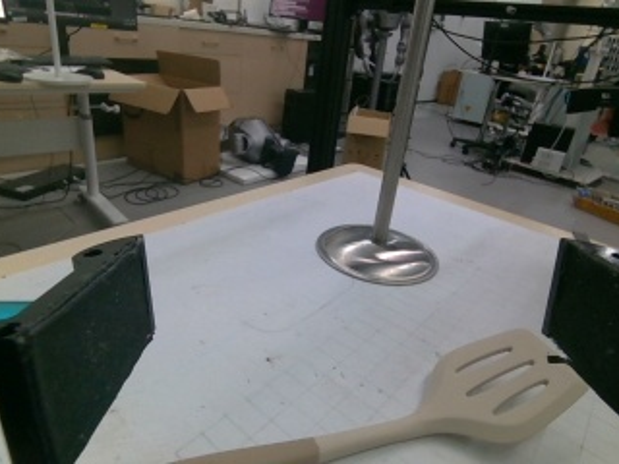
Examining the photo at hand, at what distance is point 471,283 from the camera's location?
477mm

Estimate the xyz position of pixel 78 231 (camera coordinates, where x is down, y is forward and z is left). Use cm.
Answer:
(-0.4, 175.7, 97.7)

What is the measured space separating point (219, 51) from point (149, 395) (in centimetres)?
293.6

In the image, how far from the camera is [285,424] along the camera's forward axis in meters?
0.28

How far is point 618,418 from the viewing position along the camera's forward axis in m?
0.32

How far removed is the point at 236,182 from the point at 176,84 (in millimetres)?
689

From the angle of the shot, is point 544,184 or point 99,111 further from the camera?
point 544,184

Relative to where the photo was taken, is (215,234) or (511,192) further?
(511,192)

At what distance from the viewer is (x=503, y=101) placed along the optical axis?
3.94m

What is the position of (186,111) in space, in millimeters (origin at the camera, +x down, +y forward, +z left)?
(-639, 2211, 650)

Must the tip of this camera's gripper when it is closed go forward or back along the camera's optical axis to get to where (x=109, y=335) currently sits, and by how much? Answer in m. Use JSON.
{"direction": "back", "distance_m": 0.045}

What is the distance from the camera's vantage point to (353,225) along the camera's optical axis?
565mm

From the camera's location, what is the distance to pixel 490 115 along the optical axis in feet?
12.86

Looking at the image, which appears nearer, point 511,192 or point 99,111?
point 99,111

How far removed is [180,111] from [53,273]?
196.2 centimetres

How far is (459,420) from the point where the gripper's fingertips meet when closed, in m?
0.22

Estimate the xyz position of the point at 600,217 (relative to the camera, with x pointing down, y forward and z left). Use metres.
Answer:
(-0.088, 2.557, -1.774)

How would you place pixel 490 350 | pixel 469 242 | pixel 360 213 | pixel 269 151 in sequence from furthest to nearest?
pixel 269 151
pixel 360 213
pixel 469 242
pixel 490 350

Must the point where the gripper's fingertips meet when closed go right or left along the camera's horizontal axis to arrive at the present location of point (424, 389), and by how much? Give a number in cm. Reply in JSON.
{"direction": "right", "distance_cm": 7.9}

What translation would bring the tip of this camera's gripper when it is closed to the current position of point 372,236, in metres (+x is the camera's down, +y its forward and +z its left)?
(-0.001, 0.412, -0.069)

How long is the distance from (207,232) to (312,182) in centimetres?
28.3

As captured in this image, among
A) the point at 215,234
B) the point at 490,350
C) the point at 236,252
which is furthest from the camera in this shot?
the point at 215,234

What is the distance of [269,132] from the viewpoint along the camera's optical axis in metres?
2.69

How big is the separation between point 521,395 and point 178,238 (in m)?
0.38

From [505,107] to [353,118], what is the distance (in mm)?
1919

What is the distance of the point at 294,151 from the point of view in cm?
259.1

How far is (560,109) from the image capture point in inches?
136.30
